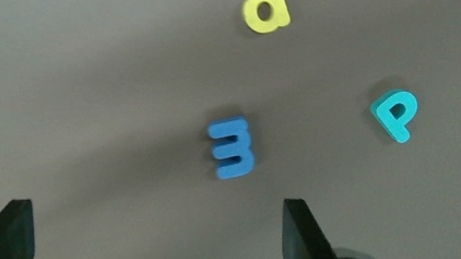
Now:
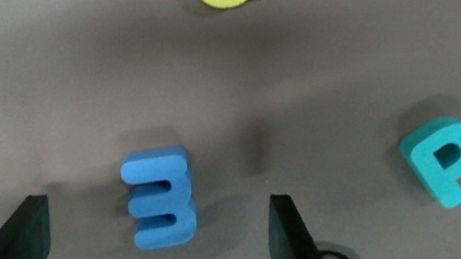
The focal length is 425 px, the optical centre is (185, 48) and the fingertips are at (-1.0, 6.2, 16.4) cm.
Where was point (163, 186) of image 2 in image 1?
[233, 138]
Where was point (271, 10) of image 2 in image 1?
[290, 32]
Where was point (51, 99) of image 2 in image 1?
[163, 90]
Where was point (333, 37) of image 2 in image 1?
[327, 46]
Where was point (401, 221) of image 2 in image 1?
[374, 154]
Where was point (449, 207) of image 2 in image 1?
[402, 142]
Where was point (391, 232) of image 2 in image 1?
[369, 161]
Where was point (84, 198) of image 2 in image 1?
[185, 149]
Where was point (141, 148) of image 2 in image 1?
[219, 116]
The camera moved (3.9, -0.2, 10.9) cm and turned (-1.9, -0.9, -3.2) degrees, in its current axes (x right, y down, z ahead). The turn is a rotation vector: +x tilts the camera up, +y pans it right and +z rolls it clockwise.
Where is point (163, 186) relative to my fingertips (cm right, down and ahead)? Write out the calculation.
Match in image 1: (233, 138)
Lens distortion: small
With the camera's turn undone = (233, 138) rotated by (1.9, 0.9, 3.2) degrees = (235, 126)
Shift in x = 235 − 163 = 72 px
Pixels from centre = 235 − 185 = 50 px
Depth = (focal length × move right − pixels from centre × move ahead) / shift = (425 × 3.9 − 50 × 10.9) / 72 = (1657.5 − 545) / 72 = 1112.5 / 72 = 15.5 cm
Right of the camera = (x − centre x) × depth / focal length = (163 − 185) × 15.5 / 425 = -0.8 cm
Down from the camera = (y − centre y) × depth / focal length = (186 − 48) × 15.5 / 425 = 5.0 cm
From the fingertips = (right, down, depth) − fingertips = (-0.8, 5.0, 15.5) − (-1.0, 6.2, 16.4) = (0.2, -1.2, -0.9) cm
If I closed now, would that point be between the fingertips? maybe
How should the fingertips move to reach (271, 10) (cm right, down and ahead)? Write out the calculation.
Match in image 1: (290, 32)
Lens distortion: small, but there's too little parallax to triangulate reliably
Depth by eye ≈ 14.7 cm
Right of the camera = (x − centre x) × depth / focal length = (271 − 185) × 14.7 / 425 = 3.0 cm
Down from the camera = (y − centre y) × depth / focal length = (10 − 48) × 14.7 / 425 = -1.3 cm
From the fingertips = (right, down, depth) − fingertips = (3.0, -1.3, 14.7) − (-1.0, 6.2, 16.4) = (4.0, -7.5, -1.7) cm
If I closed now, would that point be between the fingertips? no
